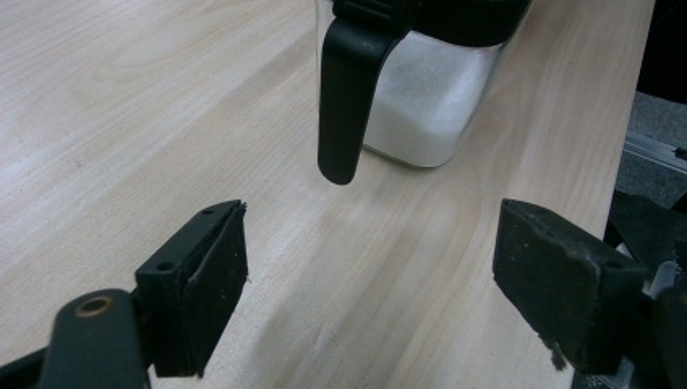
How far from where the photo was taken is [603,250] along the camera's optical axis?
0.068 meters

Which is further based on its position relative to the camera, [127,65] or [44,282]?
[127,65]

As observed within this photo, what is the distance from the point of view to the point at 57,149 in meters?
0.164

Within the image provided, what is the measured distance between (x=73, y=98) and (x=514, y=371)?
239 millimetres

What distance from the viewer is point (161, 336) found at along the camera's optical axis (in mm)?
64

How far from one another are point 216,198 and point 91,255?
0.169 feet

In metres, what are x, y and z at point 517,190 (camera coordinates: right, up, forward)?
(0.082, 0.002, 0.165)

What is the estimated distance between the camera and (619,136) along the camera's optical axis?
0.188 meters

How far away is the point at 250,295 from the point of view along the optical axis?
0.132 metres

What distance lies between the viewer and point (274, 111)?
186mm

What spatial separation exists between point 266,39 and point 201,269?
0.190 metres

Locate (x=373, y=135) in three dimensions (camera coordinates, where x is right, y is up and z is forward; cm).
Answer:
(1.4, 2.7, 16.2)

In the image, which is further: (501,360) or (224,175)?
(224,175)

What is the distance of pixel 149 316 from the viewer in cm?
6.2

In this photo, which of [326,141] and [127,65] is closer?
[326,141]

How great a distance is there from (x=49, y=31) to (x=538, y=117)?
0.294 m

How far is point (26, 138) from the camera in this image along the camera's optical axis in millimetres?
167

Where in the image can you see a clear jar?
[435,98]
